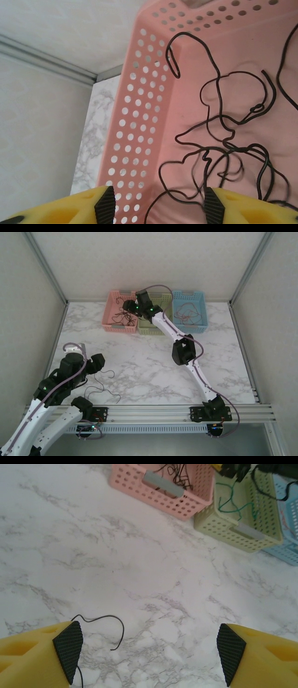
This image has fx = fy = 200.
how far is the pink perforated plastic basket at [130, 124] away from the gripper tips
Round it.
The distance separating the pink perforated plastic basket at [130, 124] from the fingertips is 0.16 metres.
